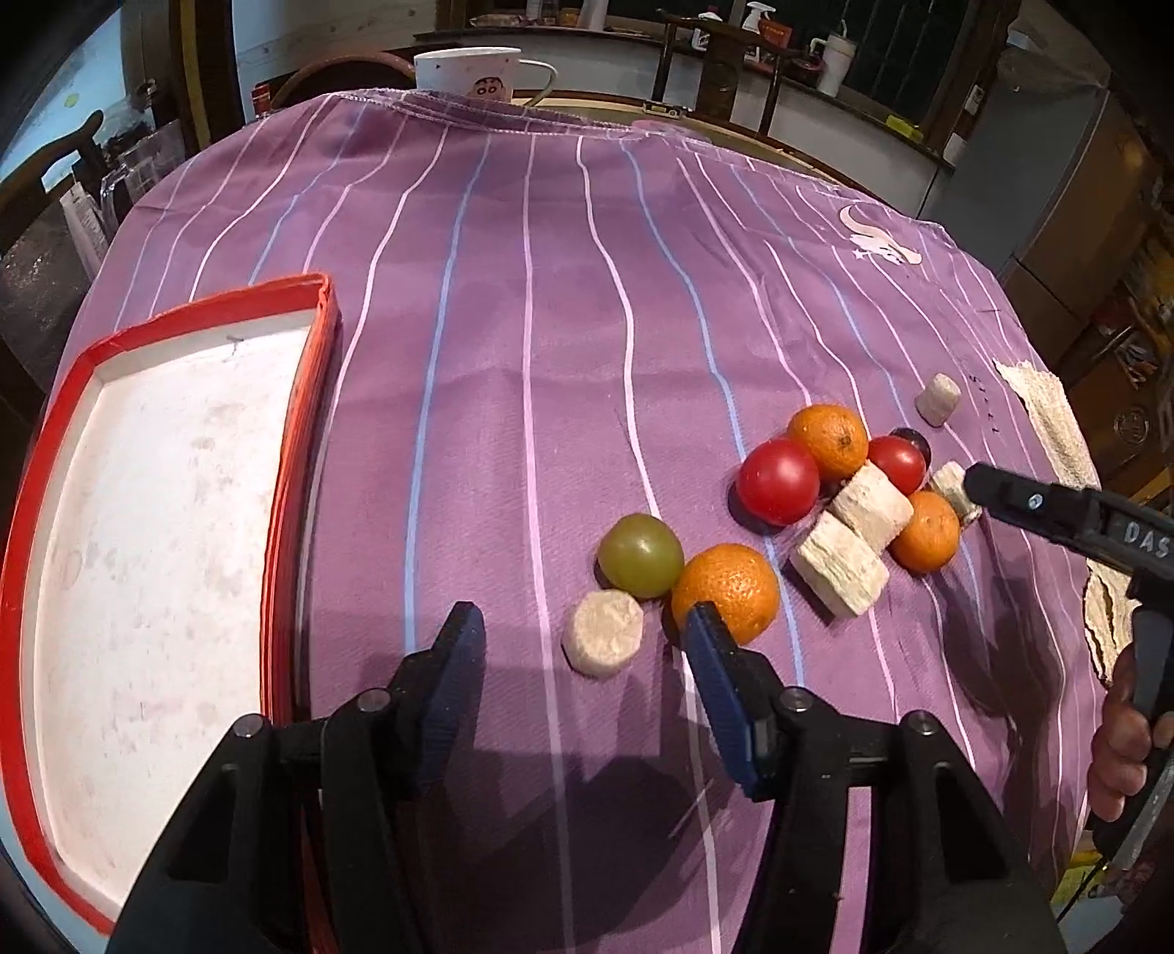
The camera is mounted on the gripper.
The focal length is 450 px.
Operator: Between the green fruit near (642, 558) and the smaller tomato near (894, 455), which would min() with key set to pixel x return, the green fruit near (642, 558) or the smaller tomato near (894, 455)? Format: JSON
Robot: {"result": "the green fruit"}
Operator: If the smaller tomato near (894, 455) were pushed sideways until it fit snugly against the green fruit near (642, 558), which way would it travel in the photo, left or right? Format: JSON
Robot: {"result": "left"}
